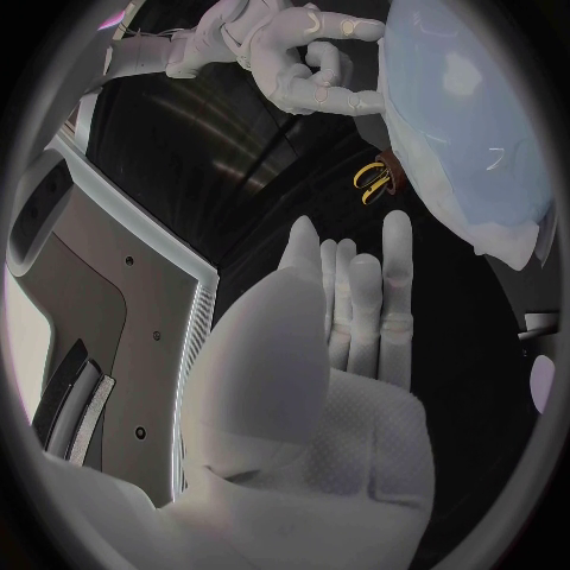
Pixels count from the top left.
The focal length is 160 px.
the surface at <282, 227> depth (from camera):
1.16m
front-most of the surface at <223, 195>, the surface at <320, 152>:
the surface at <320, 152>
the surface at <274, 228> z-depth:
1.22m
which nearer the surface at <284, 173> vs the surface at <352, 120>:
the surface at <352, 120>
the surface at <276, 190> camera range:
1.21m
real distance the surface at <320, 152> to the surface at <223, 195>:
0.80m
